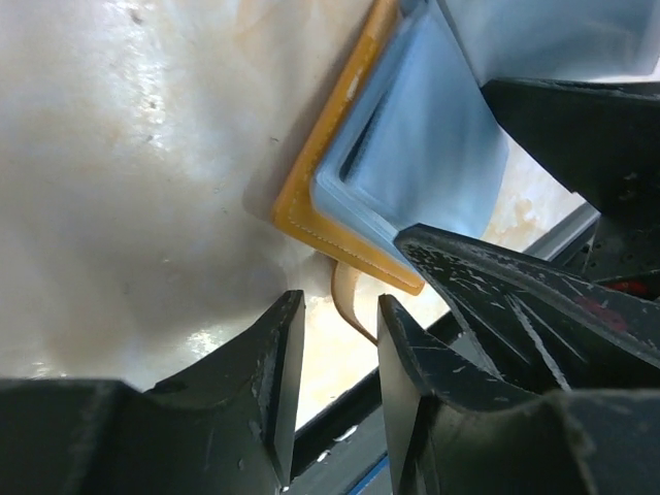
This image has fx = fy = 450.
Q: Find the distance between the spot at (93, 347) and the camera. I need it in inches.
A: 4.3 inches
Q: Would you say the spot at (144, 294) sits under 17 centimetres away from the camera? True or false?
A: True
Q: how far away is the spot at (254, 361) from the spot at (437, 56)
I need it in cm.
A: 10.6 centimetres
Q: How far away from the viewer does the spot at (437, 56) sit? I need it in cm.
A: 13.6 centimetres
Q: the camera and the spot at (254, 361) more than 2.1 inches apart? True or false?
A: True
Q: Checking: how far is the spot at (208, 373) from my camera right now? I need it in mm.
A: 81 millimetres
